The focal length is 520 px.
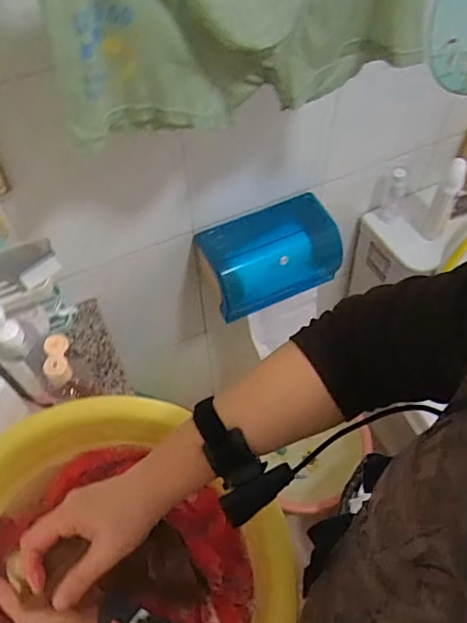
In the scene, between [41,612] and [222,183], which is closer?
[41,612]

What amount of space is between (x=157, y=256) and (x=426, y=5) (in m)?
0.584

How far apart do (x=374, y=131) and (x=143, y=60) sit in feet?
1.730

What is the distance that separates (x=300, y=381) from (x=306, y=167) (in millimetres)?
541

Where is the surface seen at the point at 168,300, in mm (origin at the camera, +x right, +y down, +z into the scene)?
(-136, -24, 1093)

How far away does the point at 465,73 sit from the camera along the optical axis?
85.3 centimetres

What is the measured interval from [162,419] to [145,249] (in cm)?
43.6

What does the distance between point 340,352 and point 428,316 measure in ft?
0.268

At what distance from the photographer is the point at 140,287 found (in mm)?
1057

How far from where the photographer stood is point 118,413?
24.08 inches

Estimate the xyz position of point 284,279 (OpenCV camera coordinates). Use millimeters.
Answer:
(88, -55, 896)

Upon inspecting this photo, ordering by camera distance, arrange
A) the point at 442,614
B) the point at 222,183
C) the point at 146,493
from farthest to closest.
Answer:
1. the point at 222,183
2. the point at 146,493
3. the point at 442,614

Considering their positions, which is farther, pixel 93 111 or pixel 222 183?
pixel 222 183

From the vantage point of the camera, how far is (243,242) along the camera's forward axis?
0.862m

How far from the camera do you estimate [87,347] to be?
85.2cm

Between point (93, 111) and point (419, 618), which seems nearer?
point (419, 618)

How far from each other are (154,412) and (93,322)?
30.9 centimetres

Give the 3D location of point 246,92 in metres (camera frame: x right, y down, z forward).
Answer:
(0.014, -0.227, 0.540)

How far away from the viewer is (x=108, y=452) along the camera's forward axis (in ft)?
2.095

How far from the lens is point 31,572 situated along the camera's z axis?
0.415m

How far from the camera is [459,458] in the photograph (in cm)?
26.8

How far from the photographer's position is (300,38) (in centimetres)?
49.1

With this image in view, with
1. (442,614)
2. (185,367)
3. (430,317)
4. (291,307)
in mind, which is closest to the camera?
(442,614)
